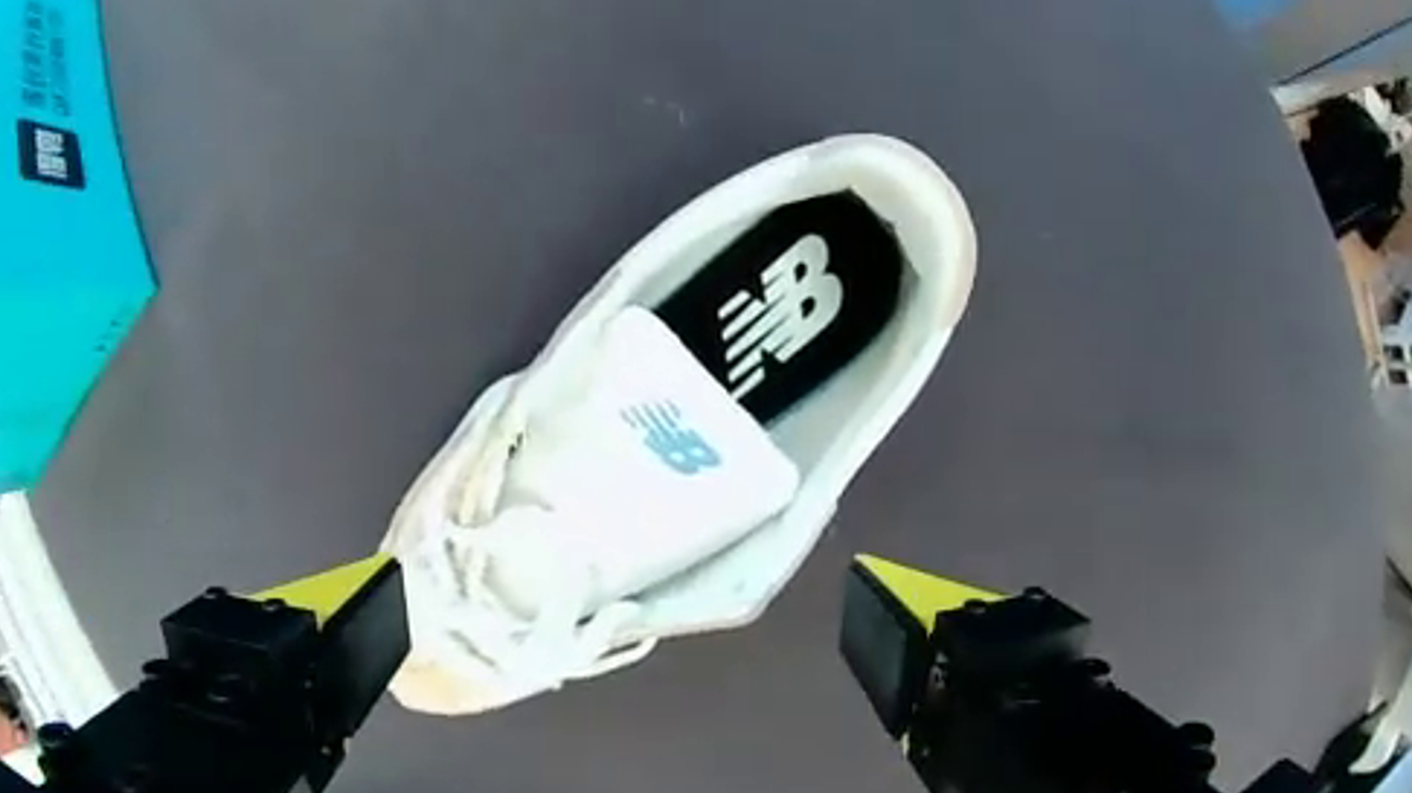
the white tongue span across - 0.06 metres
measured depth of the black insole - 0.20 metres
